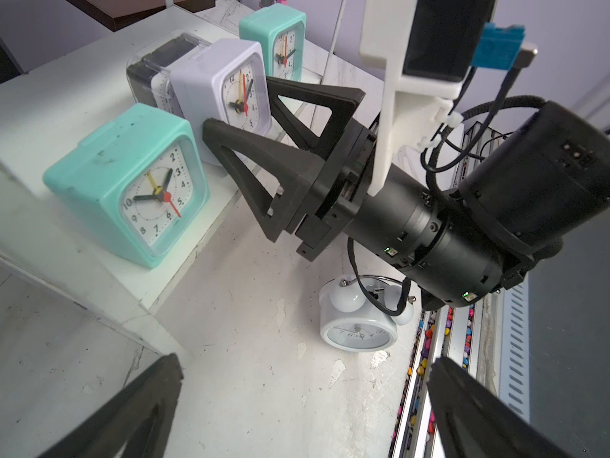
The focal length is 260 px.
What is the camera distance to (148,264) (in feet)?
0.48

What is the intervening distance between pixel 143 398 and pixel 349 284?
7.51 inches

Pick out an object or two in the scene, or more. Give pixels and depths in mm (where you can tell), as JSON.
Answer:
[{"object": "clear-topped dark clock", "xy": [162, 60]}, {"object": "round white twin-bell clock", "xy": [358, 328]}, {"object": "whitish-grey square clock", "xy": [222, 83], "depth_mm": 147}]

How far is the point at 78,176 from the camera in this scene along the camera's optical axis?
0.11m

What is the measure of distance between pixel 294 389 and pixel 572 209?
0.27 m

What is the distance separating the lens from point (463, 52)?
9.3 centimetres

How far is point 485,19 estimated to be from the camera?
3.42 inches

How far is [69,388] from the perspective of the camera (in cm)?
24.6

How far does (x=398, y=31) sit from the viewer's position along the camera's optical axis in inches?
3.79

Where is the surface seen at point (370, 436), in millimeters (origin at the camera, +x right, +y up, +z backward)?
(70, -206, -275)

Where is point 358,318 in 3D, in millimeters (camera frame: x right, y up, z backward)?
(50, -79, -243)

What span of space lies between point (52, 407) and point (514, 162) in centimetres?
40.1

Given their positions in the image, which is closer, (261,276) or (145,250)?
(145,250)

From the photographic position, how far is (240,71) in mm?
159

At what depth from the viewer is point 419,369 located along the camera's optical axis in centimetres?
32.9

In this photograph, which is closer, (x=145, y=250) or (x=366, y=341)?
(x=145, y=250)

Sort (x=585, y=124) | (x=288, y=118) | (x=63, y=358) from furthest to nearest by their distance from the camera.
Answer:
(x=63, y=358), (x=288, y=118), (x=585, y=124)
